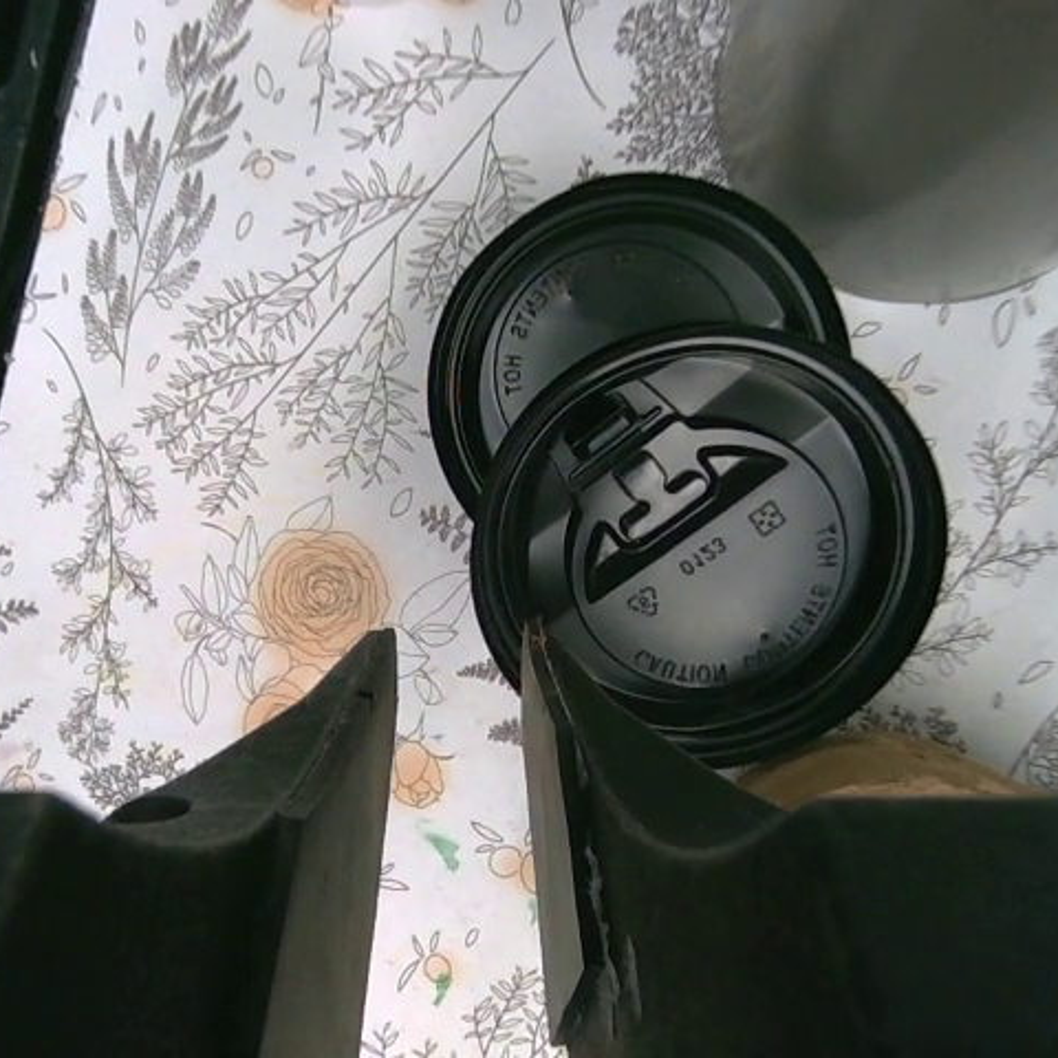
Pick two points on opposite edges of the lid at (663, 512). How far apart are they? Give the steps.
Real span: about 8.9 cm
Edges: (503, 447), (926, 619)
Span in pixels = sqrt((926 - 503)^2 + (619 - 447)^2) = 457 px
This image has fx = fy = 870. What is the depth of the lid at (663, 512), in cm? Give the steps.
Depth = focal length * real span / span in pixels = 870 * 8.9 / 457 = 16.9 cm
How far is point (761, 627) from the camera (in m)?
0.18
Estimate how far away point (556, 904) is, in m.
0.10
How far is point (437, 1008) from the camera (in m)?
0.25
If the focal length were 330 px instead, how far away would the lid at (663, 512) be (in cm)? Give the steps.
Depth = focal length * real span / span in pixels = 330 * 8.9 / 457 = 6.4 cm
